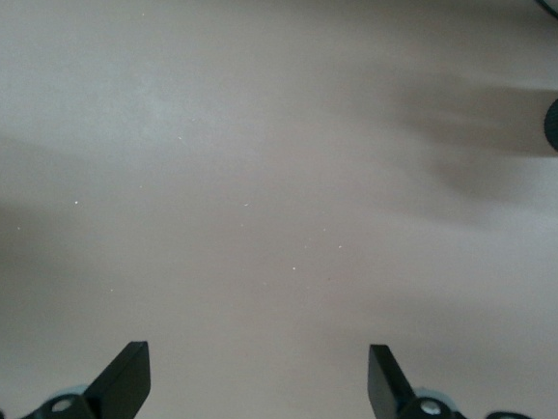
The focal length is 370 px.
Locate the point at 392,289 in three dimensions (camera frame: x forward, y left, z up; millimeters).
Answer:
(566, -174, -122)

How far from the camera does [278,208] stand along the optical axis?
568 mm

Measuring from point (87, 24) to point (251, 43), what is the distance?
24.9 centimetres

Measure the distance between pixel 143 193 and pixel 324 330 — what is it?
0.352 meters

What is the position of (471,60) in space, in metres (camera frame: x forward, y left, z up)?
(0.540, -0.281, 0.218)

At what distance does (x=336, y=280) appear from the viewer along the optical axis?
0.570m

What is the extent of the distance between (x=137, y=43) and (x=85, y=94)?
4.34 inches

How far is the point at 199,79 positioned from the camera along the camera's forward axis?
0.564m

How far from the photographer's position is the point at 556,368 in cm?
55.9

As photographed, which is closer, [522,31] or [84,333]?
[522,31]

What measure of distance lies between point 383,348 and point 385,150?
455 millimetres

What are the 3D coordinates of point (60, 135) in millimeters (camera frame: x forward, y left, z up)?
(581, 337, 114)

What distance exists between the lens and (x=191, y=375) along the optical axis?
593 millimetres

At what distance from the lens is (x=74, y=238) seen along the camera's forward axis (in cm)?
59.0

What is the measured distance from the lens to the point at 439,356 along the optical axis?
56.8 cm

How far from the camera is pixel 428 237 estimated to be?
55.9cm

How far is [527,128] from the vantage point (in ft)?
1.775

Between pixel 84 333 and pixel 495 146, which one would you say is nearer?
pixel 495 146

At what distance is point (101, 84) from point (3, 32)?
0.549ft

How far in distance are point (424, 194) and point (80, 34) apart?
1.871 feet
